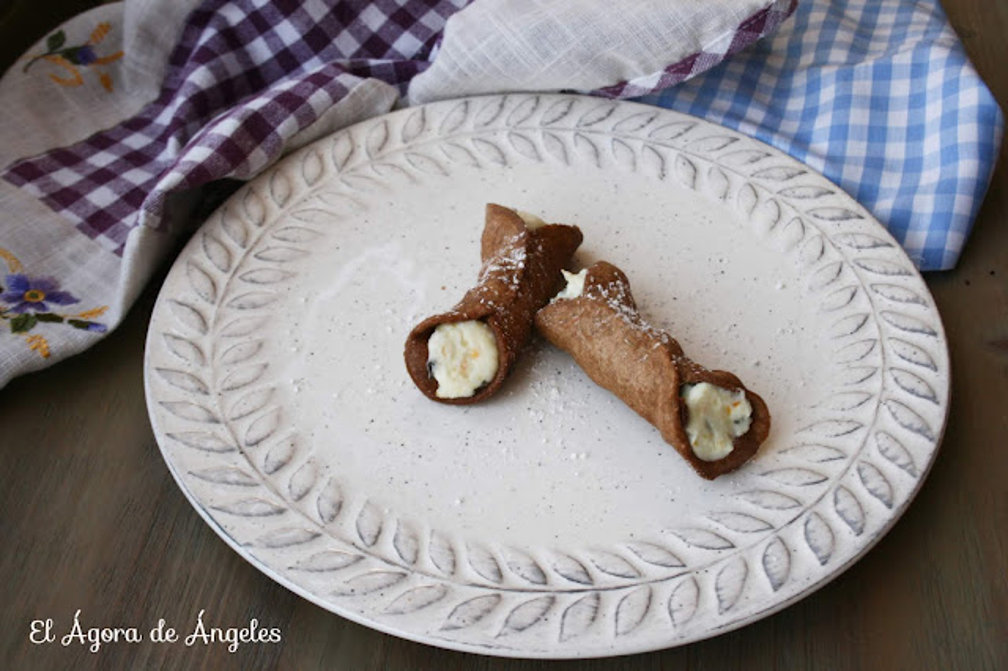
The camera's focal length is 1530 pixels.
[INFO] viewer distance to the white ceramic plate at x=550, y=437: 22.3 inches
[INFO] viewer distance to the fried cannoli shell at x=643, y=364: 21.7 inches
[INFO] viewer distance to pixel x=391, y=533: 21.2 inches
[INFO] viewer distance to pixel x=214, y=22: 28.4 inches
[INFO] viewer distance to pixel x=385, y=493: 21.8 inches
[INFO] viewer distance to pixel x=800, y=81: 27.4 inches
